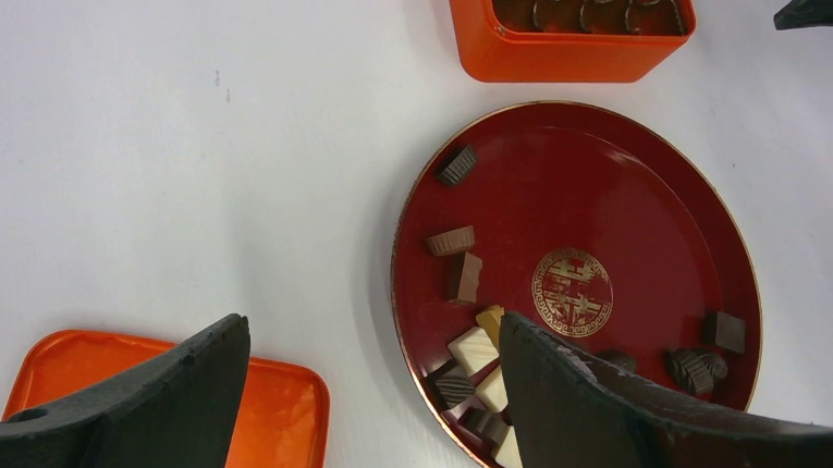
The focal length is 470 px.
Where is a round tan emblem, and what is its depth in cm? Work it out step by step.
Pixel: (572, 284)
Opposite edges: (572, 248), (572, 336)
Apparent span = 336 − 248 = 88 px
Actual span ≈ 7.0 cm
Distance = focal length × actual span ÷ apparent span = 470 × 7.0 ÷ 88 = 37.4 cm
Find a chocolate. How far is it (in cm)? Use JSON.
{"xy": [722, 325], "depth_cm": 36.6}
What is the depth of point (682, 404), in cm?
7.7
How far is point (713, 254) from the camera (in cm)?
39.6
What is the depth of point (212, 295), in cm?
31.4
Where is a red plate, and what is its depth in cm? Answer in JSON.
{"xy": [584, 199], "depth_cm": 38.6}
